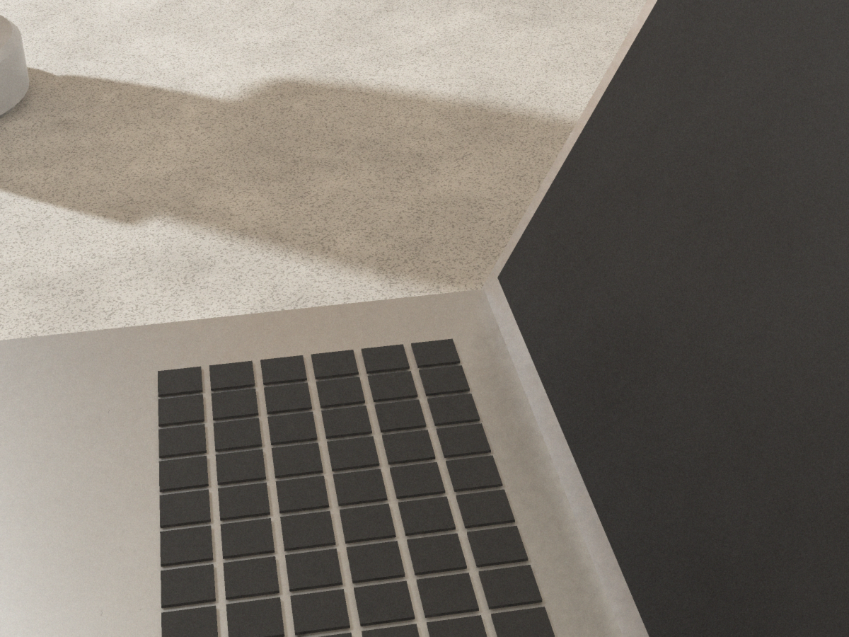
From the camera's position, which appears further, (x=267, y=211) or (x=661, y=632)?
(x=267, y=211)

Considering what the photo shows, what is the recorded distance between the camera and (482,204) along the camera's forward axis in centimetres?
68.7

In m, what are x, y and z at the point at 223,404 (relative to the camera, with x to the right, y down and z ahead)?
(-0.072, 0.031, 0.528)

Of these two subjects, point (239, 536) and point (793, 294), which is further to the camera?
point (239, 536)

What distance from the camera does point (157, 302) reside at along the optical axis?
61.8 cm

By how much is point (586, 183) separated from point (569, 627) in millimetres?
180

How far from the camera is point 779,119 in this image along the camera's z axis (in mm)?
437

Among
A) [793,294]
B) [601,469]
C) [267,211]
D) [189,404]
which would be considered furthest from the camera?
[267,211]

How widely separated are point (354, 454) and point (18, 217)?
267mm

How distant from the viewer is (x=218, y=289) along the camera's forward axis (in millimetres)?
626

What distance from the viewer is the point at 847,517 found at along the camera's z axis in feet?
1.155

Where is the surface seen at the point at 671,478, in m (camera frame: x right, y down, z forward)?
(0.071, 0.046, 0.426)

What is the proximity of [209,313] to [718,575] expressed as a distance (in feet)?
0.928

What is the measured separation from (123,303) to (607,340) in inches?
8.94

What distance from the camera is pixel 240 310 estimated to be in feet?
2.002

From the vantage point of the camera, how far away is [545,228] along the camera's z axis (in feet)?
1.836

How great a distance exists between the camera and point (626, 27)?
2.897 ft

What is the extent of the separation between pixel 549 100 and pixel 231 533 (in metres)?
0.396

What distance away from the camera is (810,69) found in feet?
1.412

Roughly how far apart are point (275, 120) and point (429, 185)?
116mm

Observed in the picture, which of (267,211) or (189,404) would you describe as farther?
(267,211)

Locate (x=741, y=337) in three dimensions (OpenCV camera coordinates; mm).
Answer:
(89, 5, 417)

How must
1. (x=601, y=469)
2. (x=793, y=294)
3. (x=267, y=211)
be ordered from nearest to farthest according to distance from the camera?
(x=793, y=294) < (x=601, y=469) < (x=267, y=211)
